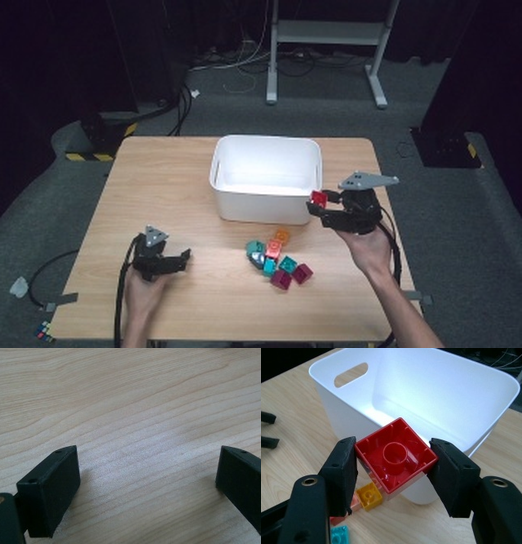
### is the red brick located at (x=395, y=455) more distant from the lens than point (x=466, y=376)
no

### How far back is point (x=415, y=408) relative to point (x=367, y=466), as seen by the camera?
11.8 inches

### Who is nearer to the camera, point (x=307, y=455) or point (x=511, y=404)?
point (x=307, y=455)

### Depth to point (x=311, y=520), please.
1.9 inches

### Estimate the distance that separates the red brick located at (x=395, y=455) and point (x=367, y=466).
0.8 inches

### I'd like the distance from the camera to point (x=323, y=420).
15.7 inches

### Based on this photo, what's the distance between point (x=311, y=520) and point (x=415, y=408)?
14.3 inches

